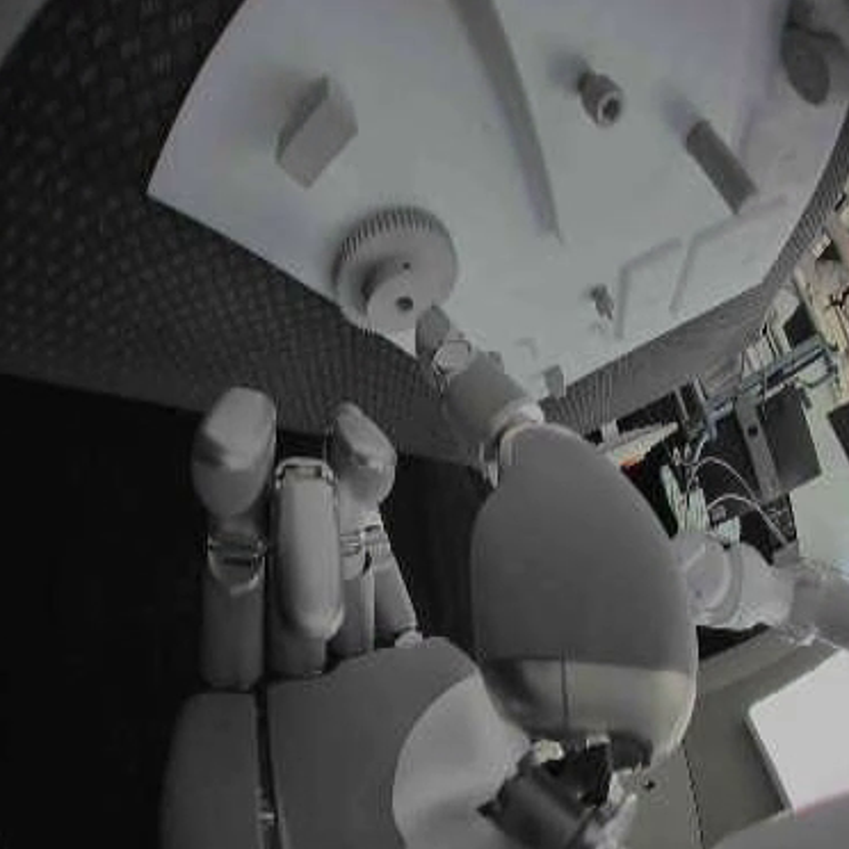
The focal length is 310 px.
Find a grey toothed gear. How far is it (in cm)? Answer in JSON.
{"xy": [395, 265], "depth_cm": 12.1}
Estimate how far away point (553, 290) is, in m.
0.19
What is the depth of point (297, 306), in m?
0.15
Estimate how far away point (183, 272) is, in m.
0.10
